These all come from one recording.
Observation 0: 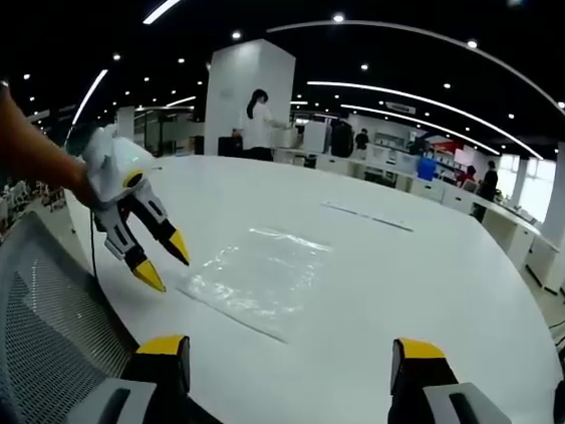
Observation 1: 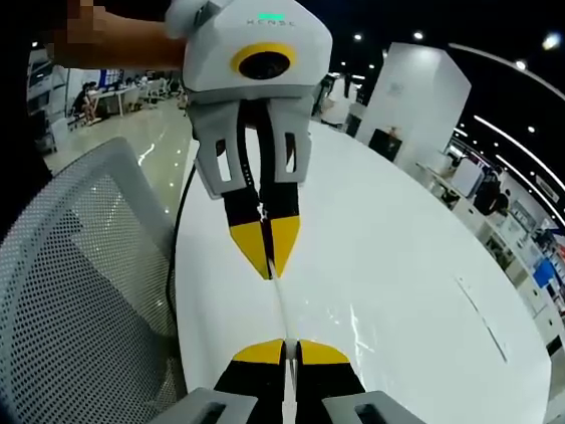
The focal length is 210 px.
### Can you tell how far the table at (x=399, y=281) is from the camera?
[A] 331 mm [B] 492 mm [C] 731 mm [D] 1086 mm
[A] 331 mm

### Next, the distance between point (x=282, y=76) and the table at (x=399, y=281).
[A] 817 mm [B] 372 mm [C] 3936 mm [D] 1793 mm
[B] 372 mm

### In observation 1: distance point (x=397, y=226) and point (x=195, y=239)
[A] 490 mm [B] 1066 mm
[A] 490 mm

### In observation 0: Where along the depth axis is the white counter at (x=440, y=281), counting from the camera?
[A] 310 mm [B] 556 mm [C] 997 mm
[A] 310 mm

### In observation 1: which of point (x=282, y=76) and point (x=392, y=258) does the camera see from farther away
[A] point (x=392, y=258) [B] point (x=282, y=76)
[A] point (x=392, y=258)

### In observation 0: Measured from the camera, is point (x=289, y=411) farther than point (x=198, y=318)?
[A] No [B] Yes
[A] No

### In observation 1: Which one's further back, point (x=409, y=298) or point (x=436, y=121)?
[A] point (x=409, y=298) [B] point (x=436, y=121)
[B] point (x=436, y=121)

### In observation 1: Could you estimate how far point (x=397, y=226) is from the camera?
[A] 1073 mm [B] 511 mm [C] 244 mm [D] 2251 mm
[B] 511 mm

